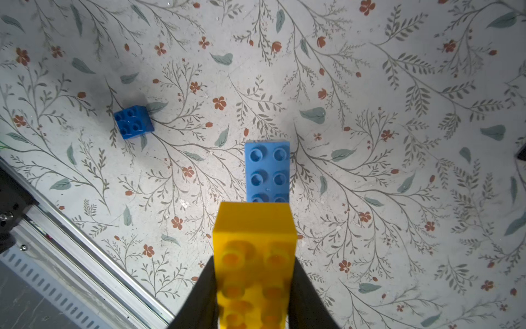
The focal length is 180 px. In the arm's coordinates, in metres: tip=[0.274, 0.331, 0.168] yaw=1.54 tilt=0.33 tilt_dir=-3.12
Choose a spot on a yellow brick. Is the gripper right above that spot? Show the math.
Yellow brick: pixel (254, 233)
Where the gripper would land: (256, 266)
Offset right in the image ≈ -0.001 m
Offset up in the image ≈ 0.027 m
Image right, in the arm's axes = (cos(yaw), sin(yaw)) = (cos(1.54), sin(1.54)) = (0.031, 1.000)
Image up, in the arm's axes = (-sin(yaw), cos(yaw)) = (-1.000, 0.031)
Move = offset right × image right + offset up × image up = -0.001 × (0.031, 1.000) + 0.027 × (-1.000, 0.031) = (-0.027, 0.000) m
New position = tip + move = (0.274, 0.331) + (-0.027, 0.000) = (0.247, 0.331) m
Distance to move = √((-0.027)² + 0.000²) = 0.027 m
Lined up (within 0.02 m)? 0.027 ≥ 0.02, so no
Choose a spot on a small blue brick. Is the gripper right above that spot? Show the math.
Small blue brick: pixel (267, 155)
Where the gripper would land: (256, 266)
Offset right in the image ≈ 0.006 m
Offset up in the image ≈ 0.049 m
Image right, in the arm's axes = (cos(yaw), sin(yaw)) = (cos(1.54), sin(1.54)) = (0.031, 1.000)
Image up, in the arm's axes = (-sin(yaw), cos(yaw)) = (-1.000, 0.031)
Move = offset right × image right + offset up × image up = 0.006 × (0.031, 1.000) + 0.049 × (-1.000, 0.031) = (-0.049, 0.008) m
New position = tip + move = (0.274, 0.331) + (-0.049, 0.008) = (0.225, 0.339) m
Distance to move = √((-0.049)² + 0.008²) = 0.050 m
Lined up (within 0.02 m)? 0.050 ≥ 0.02, so no
